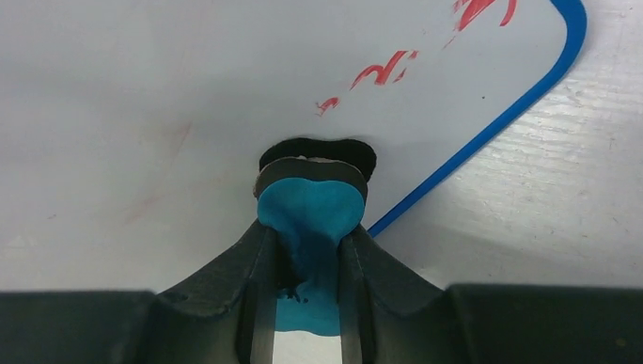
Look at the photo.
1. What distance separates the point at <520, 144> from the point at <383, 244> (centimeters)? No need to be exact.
Roughly 7 centimeters
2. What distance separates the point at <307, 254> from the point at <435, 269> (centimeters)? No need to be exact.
Roughly 6 centimeters
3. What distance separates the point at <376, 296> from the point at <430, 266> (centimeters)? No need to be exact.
Roughly 10 centimeters
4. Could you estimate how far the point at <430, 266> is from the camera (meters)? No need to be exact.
Roughly 0.16 meters
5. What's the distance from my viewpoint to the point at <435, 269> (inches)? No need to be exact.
Roughly 6 inches
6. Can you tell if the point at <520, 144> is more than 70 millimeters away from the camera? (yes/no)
Yes
